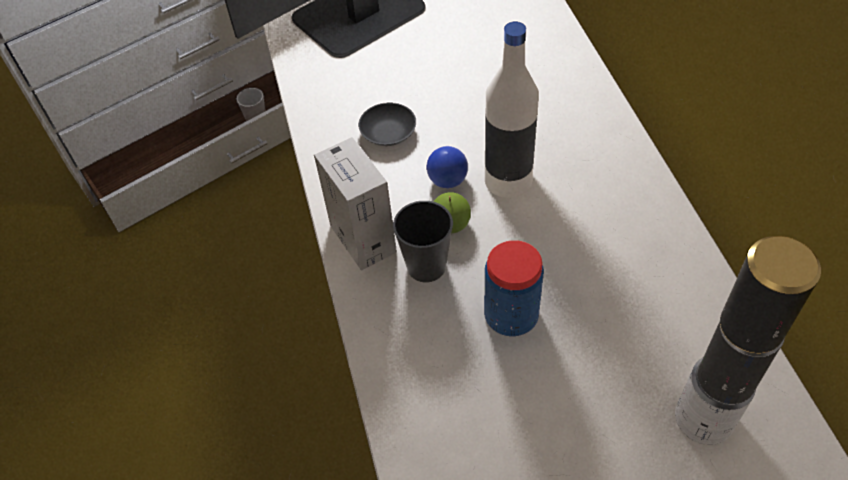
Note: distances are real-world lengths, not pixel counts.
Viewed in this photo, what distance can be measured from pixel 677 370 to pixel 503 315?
0.244 meters

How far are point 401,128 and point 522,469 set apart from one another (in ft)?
2.023

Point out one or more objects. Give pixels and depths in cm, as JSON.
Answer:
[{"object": "ball", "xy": [447, 167], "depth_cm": 126.6}, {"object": "cup", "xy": [424, 231], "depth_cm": 121.2}]

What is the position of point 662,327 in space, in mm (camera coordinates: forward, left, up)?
(1147, -330, -121)

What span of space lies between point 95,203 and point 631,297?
5.129 ft

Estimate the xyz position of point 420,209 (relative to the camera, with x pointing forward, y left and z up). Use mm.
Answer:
(1180, 5, 43)

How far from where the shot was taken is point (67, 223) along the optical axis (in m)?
2.177

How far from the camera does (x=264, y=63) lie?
2238 mm

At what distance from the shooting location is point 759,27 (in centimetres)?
249.5

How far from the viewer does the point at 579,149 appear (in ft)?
4.436

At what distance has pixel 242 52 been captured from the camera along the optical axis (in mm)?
2168

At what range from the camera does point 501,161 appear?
1235 mm

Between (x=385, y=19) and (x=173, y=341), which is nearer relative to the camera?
(x=385, y=19)

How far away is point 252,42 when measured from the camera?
85.34 inches

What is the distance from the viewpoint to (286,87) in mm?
1477

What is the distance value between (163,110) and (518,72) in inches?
50.80

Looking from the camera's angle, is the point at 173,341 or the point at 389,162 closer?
the point at 389,162
